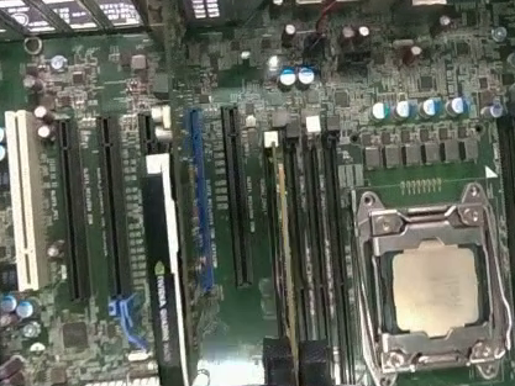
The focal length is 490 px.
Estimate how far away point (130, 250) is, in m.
0.244
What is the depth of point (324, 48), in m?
0.252
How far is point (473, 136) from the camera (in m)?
0.255
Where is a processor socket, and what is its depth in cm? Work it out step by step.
Position in the image: (435, 285)
Edge pixels: (422, 206), (440, 367)
Span in the image = √((440 − 422)² + (367 − 206)²) = 162 px
Real span ≈ 8.3 cm
Depth = focal length × real span / span in the image = 490 × 8.3 / 162 = 25.1 cm
